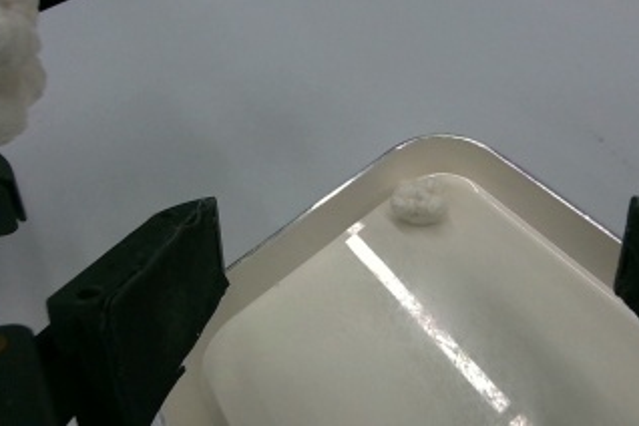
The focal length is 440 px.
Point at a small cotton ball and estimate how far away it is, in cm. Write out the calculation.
Location: (418, 203)
Opposite edges: (390, 200), (445, 200)
Apparent size = 445 - 390 = 55 px
Physical size ≈ 2.1 cm
Depth = focal length * physical size / apparent size = 440 * 2.1 / 55 = 16.8 cm
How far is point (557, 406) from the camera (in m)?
0.135
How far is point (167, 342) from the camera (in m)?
0.069
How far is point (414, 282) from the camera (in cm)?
16.6
